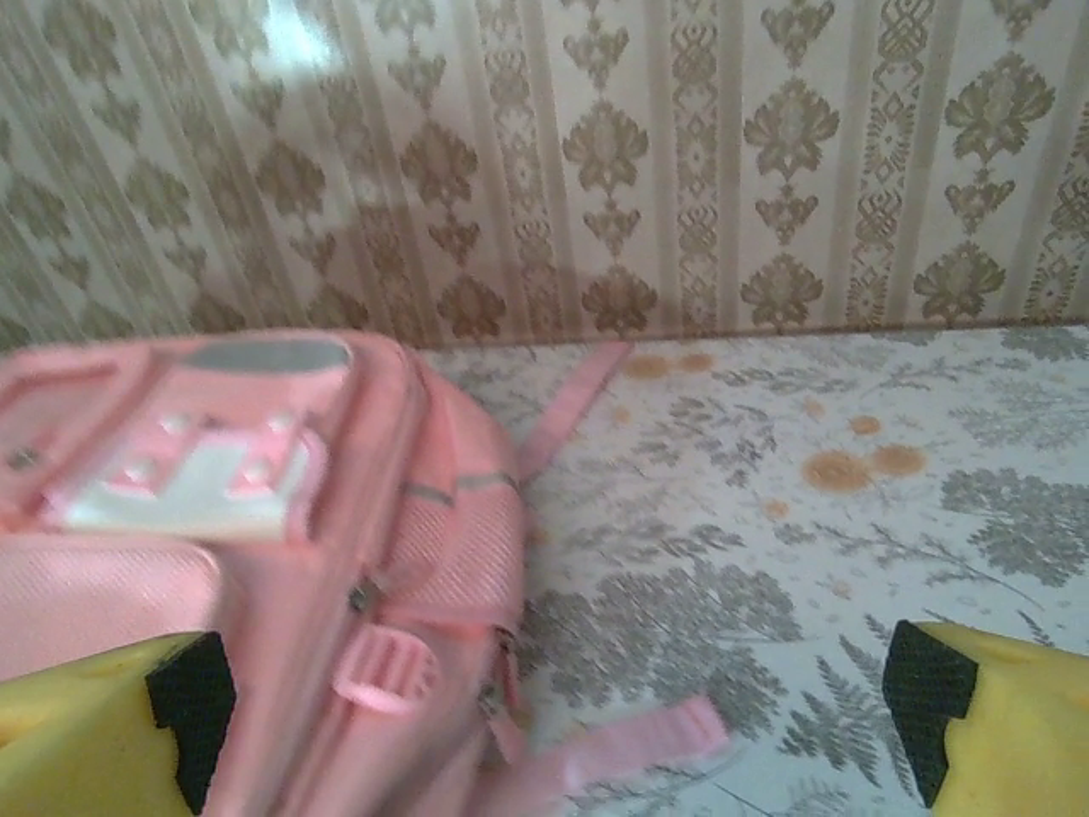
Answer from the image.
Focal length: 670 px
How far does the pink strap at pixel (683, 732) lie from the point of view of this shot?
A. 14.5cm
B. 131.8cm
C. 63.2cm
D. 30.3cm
D
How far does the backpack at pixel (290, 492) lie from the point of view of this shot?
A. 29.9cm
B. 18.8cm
A
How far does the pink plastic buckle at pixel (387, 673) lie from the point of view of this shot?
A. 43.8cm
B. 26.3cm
B
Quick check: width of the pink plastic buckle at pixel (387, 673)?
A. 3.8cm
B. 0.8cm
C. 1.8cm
A
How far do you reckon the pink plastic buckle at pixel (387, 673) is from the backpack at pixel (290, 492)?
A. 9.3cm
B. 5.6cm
A
